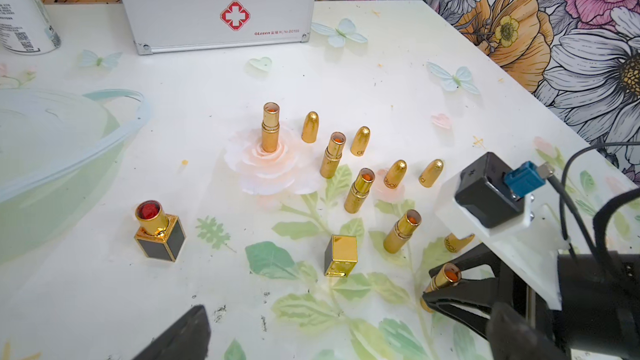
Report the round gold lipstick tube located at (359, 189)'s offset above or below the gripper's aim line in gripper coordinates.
7.0 cm down
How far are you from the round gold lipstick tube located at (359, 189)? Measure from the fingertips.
20.1 cm
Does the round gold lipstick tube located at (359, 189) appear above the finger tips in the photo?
yes
